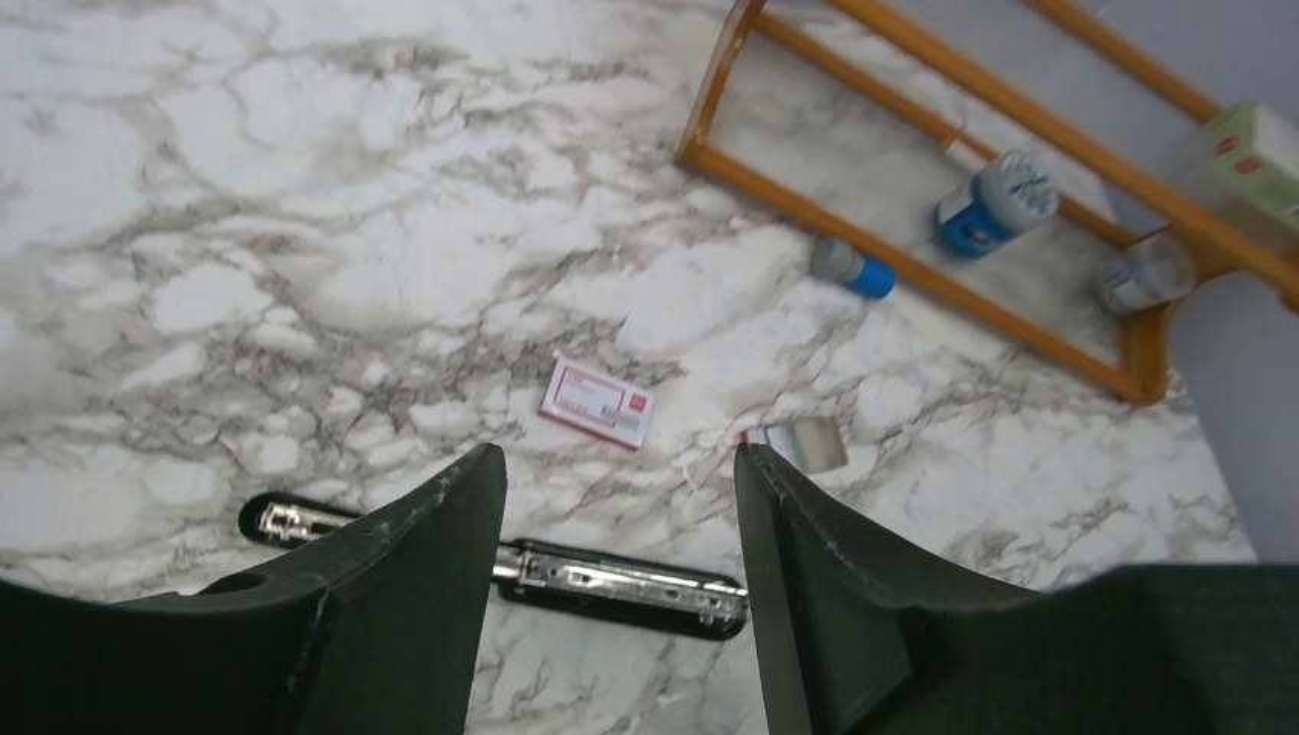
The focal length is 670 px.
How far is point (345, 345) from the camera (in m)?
0.390
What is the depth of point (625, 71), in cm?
52.8
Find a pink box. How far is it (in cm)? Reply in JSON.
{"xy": [598, 401], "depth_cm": 42.5}
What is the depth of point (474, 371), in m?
0.413
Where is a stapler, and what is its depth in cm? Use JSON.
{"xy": [613, 579], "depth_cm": 38.2}
